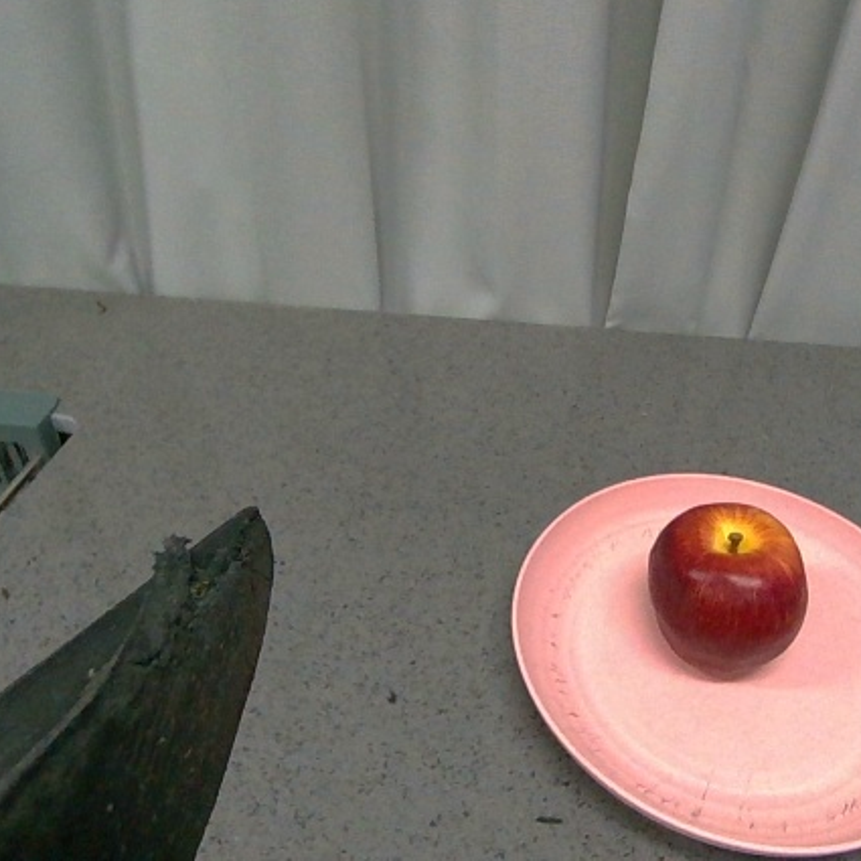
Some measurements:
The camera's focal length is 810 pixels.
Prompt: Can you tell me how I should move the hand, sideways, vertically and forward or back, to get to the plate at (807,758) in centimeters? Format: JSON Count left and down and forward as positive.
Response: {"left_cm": -12.1, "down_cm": 27.0, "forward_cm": 15.8}

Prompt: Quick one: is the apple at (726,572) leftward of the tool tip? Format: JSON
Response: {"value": false}

